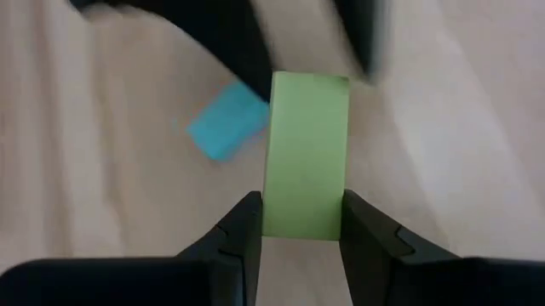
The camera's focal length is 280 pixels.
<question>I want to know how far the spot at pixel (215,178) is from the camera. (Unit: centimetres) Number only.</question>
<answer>17.7</answer>
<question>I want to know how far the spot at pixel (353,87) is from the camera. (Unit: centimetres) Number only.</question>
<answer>16.3</answer>
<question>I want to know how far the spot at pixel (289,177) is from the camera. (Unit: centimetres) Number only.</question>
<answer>10.2</answer>
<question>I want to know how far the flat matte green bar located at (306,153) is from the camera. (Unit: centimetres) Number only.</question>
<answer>10.3</answer>
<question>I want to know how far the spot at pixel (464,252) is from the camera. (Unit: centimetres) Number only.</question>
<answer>13.5</answer>
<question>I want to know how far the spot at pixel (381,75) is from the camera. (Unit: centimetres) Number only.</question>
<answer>16.0</answer>
